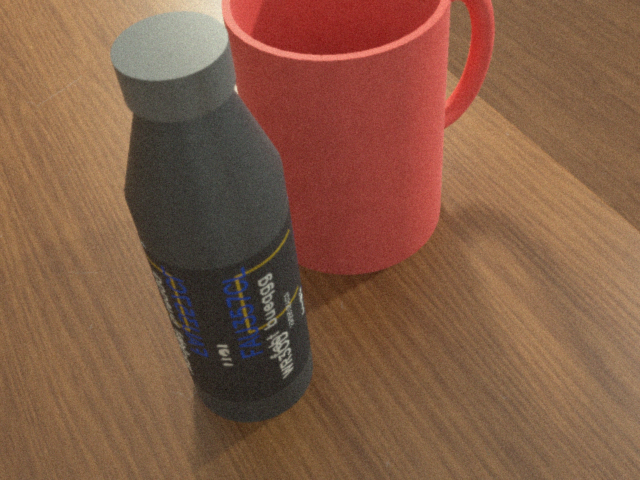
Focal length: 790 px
Prompt: What distance is the bottle at (213, 217) from the camera at?
1) 12.9 in
2) 8.5 in
3) 19.6 in
Response: 2)

Prompt: What distance is the mug at (356, 116) from the camera at?
1) 3.4 in
2) 6.1 in
3) 10.8 in
Response: 3)

Prompt: What distance is pixel (586, 344) from the camera at?
1) 12.1 in
2) 5.8 in
Response: 1)

Prompt: What distance is pixel (230, 110) from the camera at?
1) 4.0 in
2) 8.2 in
3) 35.3 in
4) 17.0 in
Response: 2)

Prompt: What distance is pixel (232, 278) from the camera at?
1) 4.3 in
2) 9.2 in
Response: 2)

